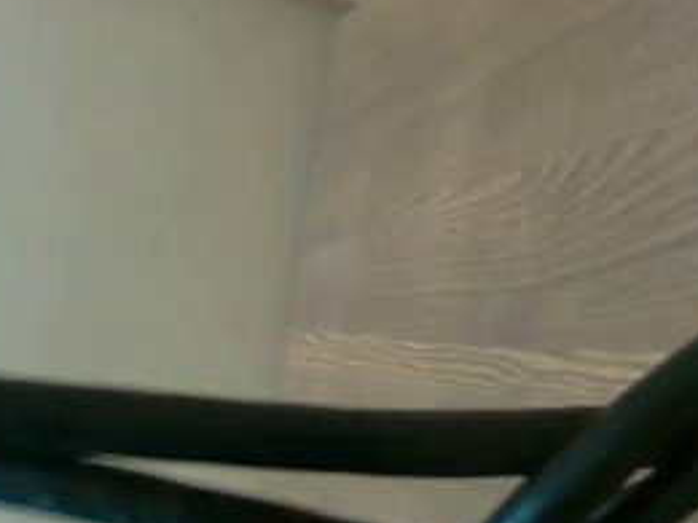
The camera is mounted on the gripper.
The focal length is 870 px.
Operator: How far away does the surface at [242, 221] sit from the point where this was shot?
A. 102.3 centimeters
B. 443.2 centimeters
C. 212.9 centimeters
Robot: A.
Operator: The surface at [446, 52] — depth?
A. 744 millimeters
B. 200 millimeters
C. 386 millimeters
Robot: A.
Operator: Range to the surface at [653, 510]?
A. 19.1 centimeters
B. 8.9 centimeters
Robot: B.
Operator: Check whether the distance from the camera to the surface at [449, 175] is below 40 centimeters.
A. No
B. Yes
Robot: A.
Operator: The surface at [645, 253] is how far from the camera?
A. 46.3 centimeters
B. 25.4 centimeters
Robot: A.
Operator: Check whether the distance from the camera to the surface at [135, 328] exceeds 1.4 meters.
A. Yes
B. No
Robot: B.
